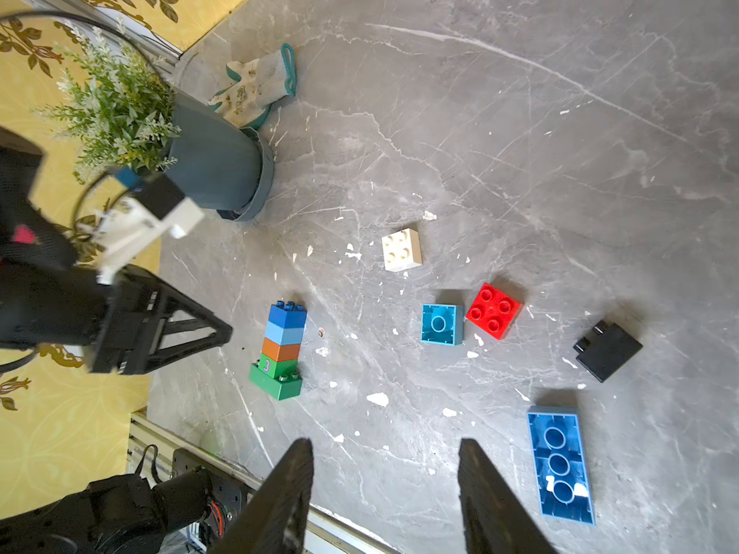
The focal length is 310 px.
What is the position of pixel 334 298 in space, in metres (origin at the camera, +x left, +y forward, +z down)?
(0.040, 0.368, 0.024)

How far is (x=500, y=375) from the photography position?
0.26 metres

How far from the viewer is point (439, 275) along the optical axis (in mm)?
296

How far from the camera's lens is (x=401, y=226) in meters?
0.33

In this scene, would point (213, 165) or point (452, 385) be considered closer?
point (452, 385)

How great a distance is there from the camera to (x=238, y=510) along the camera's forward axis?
0.42 metres

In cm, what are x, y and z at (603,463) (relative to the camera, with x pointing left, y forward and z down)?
(-16.5, 21.4, 12.3)

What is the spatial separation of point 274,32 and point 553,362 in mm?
571

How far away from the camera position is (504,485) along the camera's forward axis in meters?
0.07

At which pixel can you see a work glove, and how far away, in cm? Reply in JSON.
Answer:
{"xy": [256, 91], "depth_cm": 47.4}

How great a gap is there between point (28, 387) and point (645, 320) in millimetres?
854

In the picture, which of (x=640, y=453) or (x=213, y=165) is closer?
(x=640, y=453)

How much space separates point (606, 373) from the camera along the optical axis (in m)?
0.19

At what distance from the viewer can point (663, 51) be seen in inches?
8.45

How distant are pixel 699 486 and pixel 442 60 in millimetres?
375

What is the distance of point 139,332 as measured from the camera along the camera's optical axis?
24.4 centimetres

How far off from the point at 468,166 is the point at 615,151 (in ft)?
0.36

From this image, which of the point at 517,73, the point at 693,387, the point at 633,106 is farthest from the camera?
the point at 517,73
